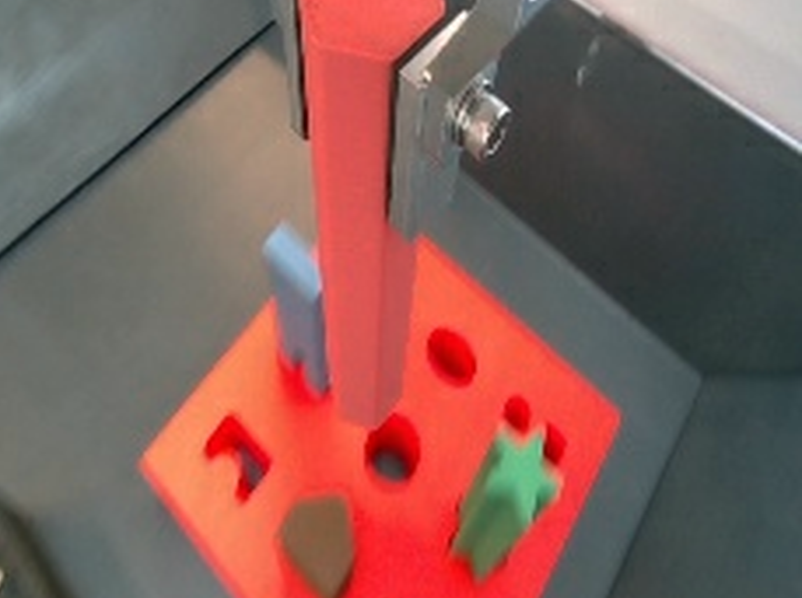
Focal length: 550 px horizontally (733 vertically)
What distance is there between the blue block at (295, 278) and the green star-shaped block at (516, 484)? 13.6cm
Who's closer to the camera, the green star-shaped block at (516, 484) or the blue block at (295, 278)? the green star-shaped block
